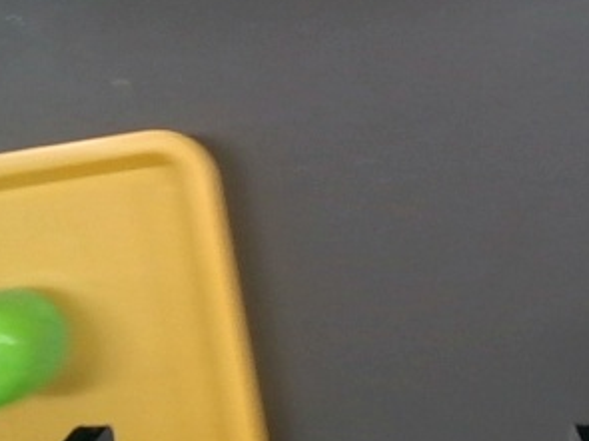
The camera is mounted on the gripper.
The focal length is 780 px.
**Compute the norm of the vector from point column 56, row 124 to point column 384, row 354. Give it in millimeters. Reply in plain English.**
That's roughly 274mm.

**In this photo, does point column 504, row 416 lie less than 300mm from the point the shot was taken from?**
No.

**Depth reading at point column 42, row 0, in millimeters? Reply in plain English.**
Close to 531mm.

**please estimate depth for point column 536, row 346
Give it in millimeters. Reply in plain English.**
Estimated at 533mm.

